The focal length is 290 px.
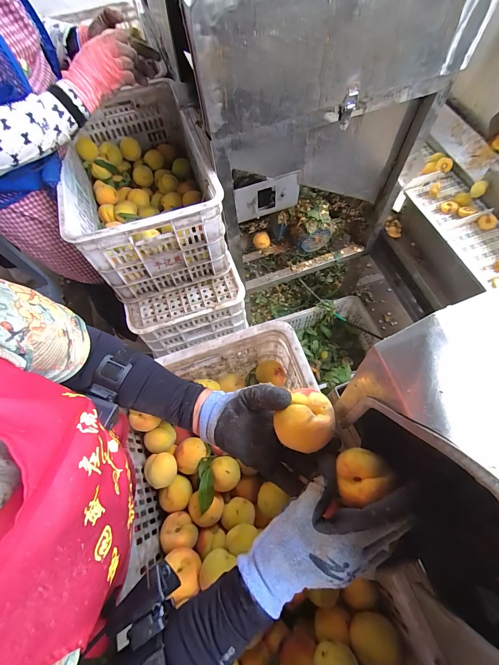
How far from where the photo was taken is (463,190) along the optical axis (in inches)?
50.74

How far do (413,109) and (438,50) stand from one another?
0.508 ft

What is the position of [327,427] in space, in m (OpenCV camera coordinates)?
(0.081, 0.099, 0.305)

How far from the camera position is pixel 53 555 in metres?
0.208

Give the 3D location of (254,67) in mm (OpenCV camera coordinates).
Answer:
(9, -488, 541)

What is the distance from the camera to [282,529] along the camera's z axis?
0.903 feet

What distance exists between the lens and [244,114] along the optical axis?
0.608 m

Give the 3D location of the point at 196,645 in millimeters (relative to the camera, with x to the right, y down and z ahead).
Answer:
(-46, 272, 256)

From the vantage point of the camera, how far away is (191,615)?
0.898ft

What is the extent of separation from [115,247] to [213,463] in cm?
51.8

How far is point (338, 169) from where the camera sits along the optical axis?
0.875 metres

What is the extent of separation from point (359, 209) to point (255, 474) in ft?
3.748

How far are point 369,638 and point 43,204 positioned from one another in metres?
1.060

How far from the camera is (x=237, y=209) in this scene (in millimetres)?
875

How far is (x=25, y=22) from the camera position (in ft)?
1.828

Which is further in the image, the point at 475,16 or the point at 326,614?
the point at 475,16

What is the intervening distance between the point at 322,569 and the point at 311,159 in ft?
2.918

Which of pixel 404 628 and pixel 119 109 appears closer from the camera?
pixel 404 628

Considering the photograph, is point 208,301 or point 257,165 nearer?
point 257,165

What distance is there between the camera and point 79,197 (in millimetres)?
757

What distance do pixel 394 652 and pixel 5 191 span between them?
3.562 feet

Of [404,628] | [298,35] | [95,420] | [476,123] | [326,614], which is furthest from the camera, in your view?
[476,123]

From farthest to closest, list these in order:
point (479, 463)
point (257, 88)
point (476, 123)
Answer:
point (476, 123) → point (257, 88) → point (479, 463)
